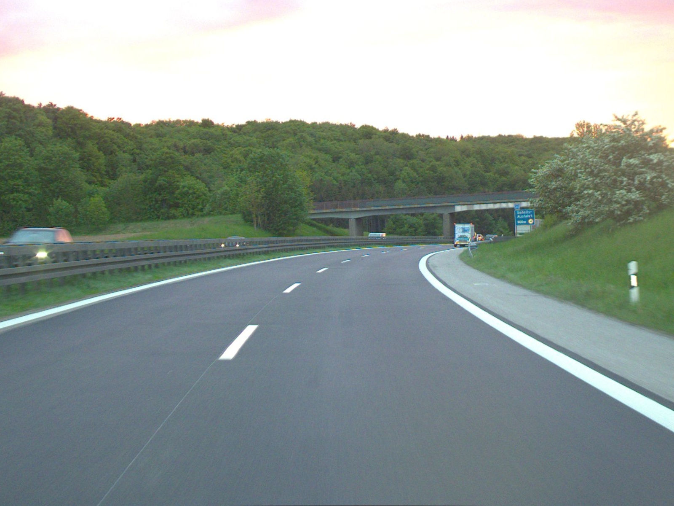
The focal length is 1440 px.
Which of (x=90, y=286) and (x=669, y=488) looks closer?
(x=669, y=488)

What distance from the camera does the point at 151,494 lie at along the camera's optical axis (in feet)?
27.2

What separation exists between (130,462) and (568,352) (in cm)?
927

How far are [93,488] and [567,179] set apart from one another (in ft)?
195

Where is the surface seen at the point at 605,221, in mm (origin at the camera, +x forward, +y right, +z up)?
(63742, 11893, 1406)

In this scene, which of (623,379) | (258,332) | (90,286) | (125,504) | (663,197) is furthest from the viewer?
(663,197)

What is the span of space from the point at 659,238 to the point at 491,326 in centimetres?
2547

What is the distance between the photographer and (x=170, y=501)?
797 centimetres

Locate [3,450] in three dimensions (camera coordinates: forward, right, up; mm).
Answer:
(9804, -2260, -1325)

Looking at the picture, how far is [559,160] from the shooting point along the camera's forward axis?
225ft

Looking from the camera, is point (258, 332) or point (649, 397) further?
point (258, 332)

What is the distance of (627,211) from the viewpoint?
188 feet

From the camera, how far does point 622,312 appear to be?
25109mm

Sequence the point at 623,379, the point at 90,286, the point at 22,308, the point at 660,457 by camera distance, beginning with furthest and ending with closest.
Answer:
the point at 90,286, the point at 22,308, the point at 623,379, the point at 660,457

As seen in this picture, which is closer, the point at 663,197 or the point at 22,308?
the point at 22,308

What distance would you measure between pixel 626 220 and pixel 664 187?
3.02 metres

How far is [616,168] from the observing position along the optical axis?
2241 inches

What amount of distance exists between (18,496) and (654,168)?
5036 centimetres

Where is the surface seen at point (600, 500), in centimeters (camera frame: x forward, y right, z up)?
(811, 148, -138)

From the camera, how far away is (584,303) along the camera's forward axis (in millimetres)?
28607

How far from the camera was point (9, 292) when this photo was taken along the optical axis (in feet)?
94.4

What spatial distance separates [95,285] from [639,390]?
72.1 feet

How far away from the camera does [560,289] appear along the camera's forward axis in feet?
110
